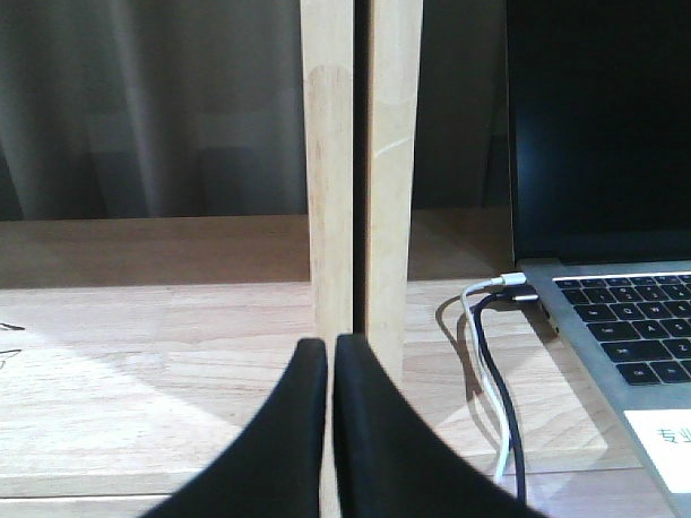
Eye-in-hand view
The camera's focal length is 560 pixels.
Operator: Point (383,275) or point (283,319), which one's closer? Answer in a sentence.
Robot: Point (383,275) is in front.
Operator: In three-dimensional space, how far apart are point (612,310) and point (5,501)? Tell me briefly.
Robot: Just about 38.3 cm.
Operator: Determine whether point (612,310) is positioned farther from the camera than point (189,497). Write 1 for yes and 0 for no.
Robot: 1
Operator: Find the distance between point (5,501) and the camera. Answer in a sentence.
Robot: It's 29.4 cm away.
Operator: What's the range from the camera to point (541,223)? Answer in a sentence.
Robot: The camera is 44.5 cm from point (541,223).
